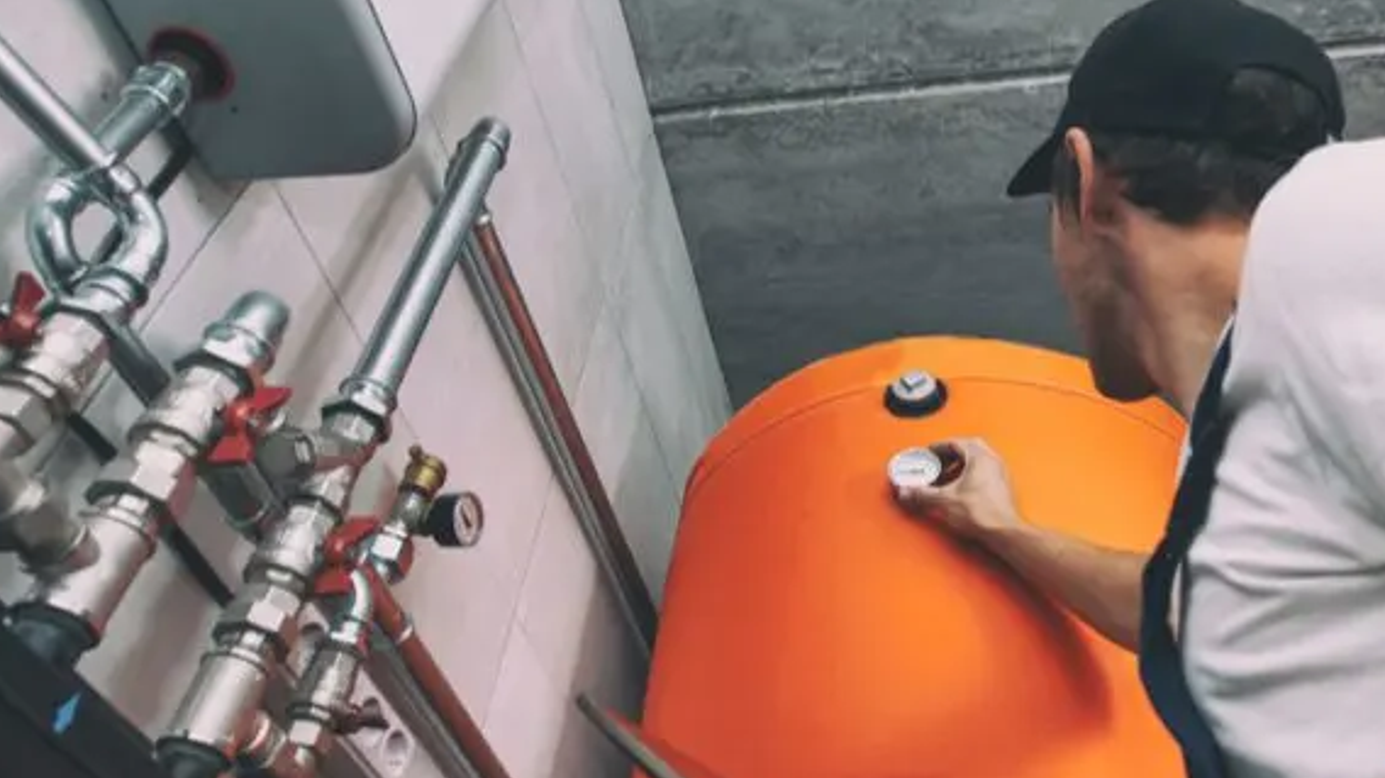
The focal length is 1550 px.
### how far away is the black baseball cap seen at <1183, 79> from the camera in this shot
[A] 33.4 centimeters
[B] 109.2 centimeters
[C] 60.4 centimeters
[B] 109.2 centimeters

